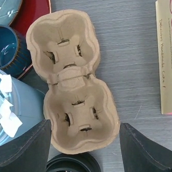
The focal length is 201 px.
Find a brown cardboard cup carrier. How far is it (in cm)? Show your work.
Pixel: (71, 82)
Edge pixels: (54, 12), (90, 151)
Apparent size = √((90 - 54)² + (151 - 12)²) = 144 px
True size ≈ 21.2 cm
Depth = focal length · true size / apparent size = 201 · 21.2 / 144 = 29.6 cm
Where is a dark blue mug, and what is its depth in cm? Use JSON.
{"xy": [3, 47], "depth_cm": 37.0}
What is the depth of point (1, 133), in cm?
20.8
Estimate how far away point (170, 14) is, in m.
0.301
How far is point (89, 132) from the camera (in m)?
0.308
